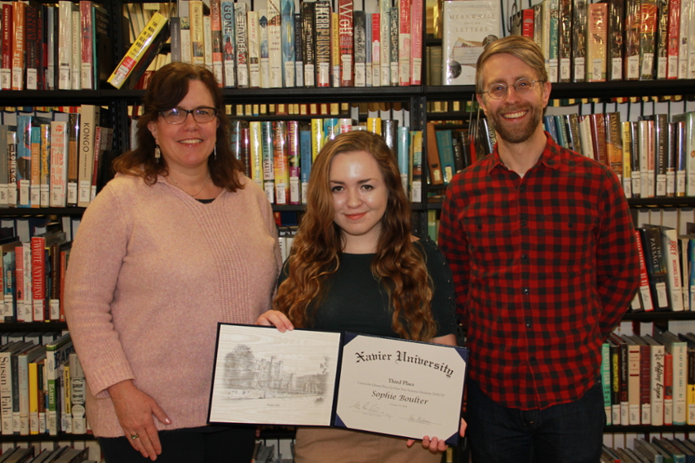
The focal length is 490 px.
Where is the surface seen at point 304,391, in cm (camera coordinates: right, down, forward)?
(-12, 46, 142)

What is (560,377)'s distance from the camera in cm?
167

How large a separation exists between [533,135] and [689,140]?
109 centimetres

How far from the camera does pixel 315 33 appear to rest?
2.29m

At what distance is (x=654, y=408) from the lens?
233 cm

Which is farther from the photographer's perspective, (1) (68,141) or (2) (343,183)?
(1) (68,141)

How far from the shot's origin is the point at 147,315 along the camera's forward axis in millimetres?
1485

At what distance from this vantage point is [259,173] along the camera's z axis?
2.36 metres

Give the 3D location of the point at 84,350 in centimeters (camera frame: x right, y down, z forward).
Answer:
(-77, 35, 144)

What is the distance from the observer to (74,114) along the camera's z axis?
2.29 metres

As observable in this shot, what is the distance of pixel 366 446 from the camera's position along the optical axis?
4.78ft

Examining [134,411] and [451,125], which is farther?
[451,125]

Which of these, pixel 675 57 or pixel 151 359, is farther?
pixel 675 57

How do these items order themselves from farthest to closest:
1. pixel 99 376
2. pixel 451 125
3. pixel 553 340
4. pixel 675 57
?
1. pixel 451 125
2. pixel 675 57
3. pixel 553 340
4. pixel 99 376

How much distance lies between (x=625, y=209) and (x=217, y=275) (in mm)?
1431

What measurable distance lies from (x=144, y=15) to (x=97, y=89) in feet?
2.07

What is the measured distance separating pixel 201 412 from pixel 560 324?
1222 mm

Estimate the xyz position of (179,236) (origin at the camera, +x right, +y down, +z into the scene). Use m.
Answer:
(-0.52, 0.02, 1.54)

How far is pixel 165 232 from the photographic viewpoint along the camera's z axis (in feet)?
4.99

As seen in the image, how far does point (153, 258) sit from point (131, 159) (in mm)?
377

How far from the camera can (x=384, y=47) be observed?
2301 millimetres

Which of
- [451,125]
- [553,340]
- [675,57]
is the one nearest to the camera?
[553,340]

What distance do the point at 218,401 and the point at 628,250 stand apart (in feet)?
4.85
